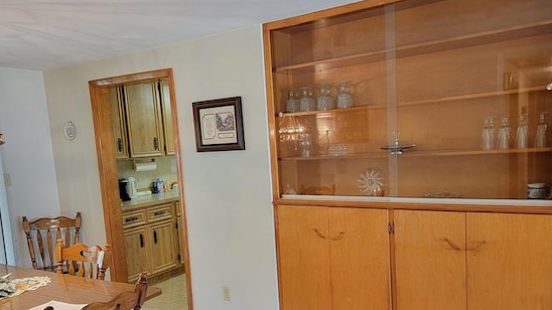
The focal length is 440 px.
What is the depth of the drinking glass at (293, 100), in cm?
315.0
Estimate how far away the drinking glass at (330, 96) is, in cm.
304.7
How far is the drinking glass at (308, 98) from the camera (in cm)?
311.7
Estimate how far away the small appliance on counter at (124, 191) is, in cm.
502.7
